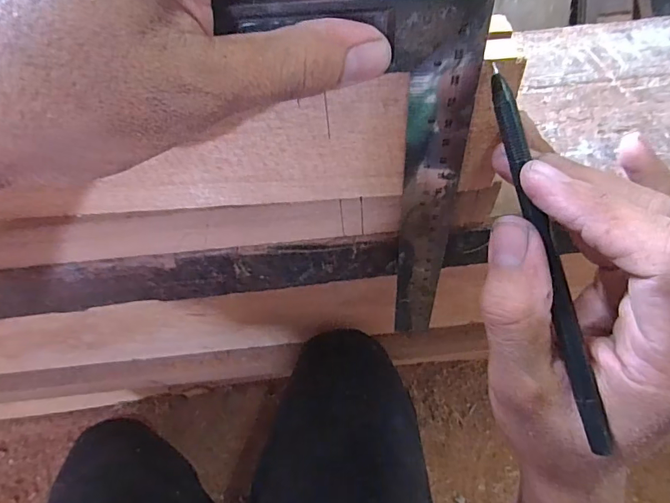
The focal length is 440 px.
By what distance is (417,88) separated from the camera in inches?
6.56

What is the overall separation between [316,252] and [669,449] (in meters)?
0.88

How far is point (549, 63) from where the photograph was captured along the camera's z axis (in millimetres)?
325

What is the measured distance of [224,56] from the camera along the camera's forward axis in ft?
0.41

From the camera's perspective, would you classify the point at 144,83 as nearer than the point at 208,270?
Yes

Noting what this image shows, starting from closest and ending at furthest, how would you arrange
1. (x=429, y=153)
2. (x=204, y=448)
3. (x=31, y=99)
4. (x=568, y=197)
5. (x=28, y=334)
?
1. (x=31, y=99)
2. (x=568, y=197)
3. (x=429, y=153)
4. (x=28, y=334)
5. (x=204, y=448)

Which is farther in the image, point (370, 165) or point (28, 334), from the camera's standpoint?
point (28, 334)

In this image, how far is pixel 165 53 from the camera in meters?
0.12

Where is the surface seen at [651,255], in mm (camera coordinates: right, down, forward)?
(90, 1, 122)

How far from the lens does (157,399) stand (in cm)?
84.2

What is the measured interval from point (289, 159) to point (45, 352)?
1.954 ft

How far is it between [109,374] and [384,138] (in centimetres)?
63.7

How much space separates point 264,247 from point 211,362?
465 mm

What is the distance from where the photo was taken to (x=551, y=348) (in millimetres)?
158

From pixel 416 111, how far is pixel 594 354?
0.367 feet

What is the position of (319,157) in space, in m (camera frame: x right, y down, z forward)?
(-0.007, -0.043, 0.196)

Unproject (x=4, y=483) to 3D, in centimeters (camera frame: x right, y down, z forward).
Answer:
(-56.7, 39.7, 81.4)

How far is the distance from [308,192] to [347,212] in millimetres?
27

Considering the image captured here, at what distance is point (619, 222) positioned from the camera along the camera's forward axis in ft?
0.42

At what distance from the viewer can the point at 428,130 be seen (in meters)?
0.18

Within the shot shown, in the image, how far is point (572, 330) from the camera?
154 mm

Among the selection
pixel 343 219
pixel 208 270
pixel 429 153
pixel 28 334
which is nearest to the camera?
pixel 429 153

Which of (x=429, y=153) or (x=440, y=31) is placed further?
(x=429, y=153)
